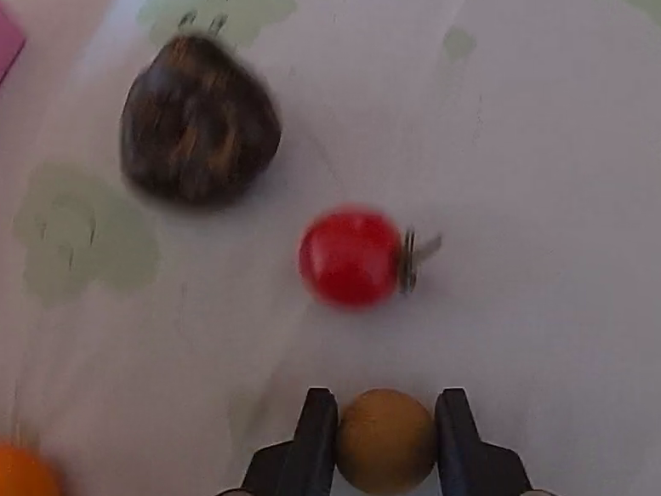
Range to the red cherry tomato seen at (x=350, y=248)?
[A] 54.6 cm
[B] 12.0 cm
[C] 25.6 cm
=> B
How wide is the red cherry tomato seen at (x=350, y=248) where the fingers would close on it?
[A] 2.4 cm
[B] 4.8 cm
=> A
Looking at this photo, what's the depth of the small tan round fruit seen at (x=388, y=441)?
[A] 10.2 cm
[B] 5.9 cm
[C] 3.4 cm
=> A
